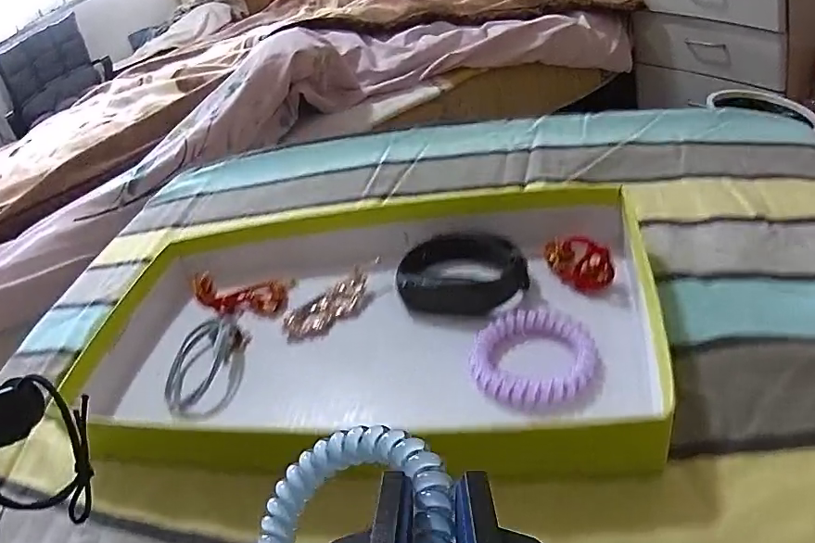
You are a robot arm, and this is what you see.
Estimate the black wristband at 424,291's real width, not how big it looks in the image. about 6.3 centimetres
